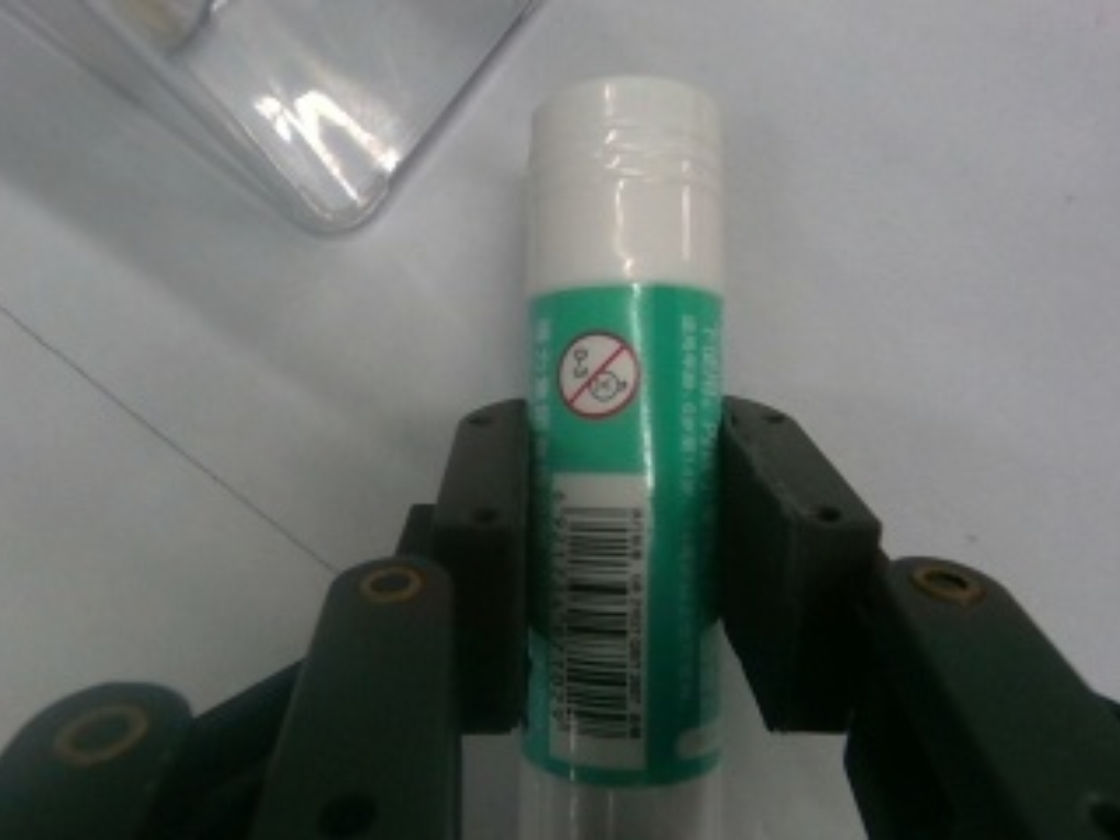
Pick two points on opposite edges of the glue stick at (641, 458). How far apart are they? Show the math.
Physical size ≈ 2.1 cm
Edges: (533, 458), (715, 458)
Apparent size = 715 - 533 = 182 px
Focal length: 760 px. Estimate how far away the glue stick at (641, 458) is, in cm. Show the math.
Distance = focal length × physical size / apparent size = 760 × 2.1 / 182 = 8.8 cm
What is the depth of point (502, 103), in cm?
11.9
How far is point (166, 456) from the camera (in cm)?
11.5
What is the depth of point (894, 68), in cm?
11.9
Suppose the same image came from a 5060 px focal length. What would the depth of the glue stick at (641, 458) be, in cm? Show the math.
Distance = focal length × physical size / apparent size = 5060 × 2.1 / 182 = 58.4 cm
